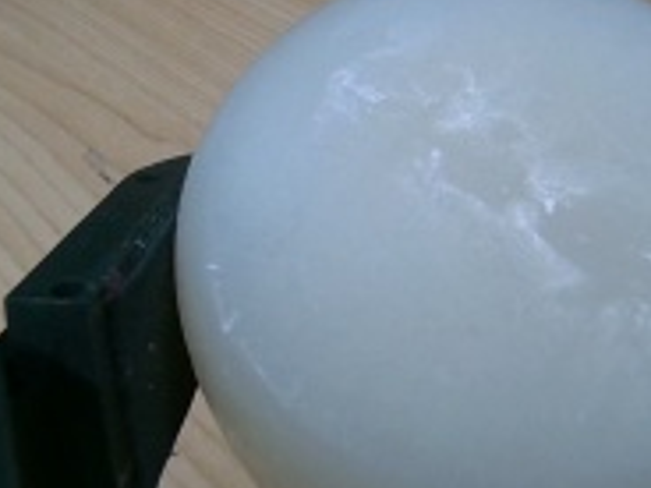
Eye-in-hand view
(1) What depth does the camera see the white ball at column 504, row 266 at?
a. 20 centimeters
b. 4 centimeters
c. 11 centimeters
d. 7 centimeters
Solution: d
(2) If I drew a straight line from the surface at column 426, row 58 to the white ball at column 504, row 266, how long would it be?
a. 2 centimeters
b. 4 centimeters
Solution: a
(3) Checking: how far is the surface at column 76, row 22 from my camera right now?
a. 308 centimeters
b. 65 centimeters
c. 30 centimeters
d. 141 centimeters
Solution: c
